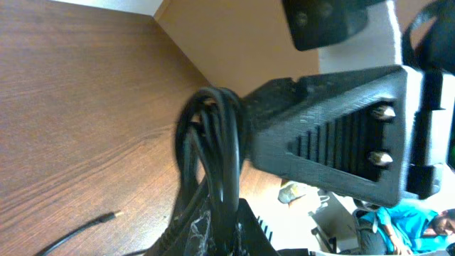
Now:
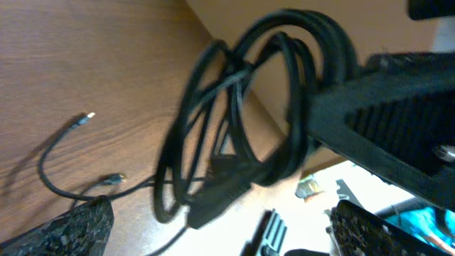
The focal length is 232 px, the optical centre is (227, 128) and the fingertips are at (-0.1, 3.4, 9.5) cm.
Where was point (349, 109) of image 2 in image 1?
[289, 138]
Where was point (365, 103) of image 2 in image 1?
[302, 130]
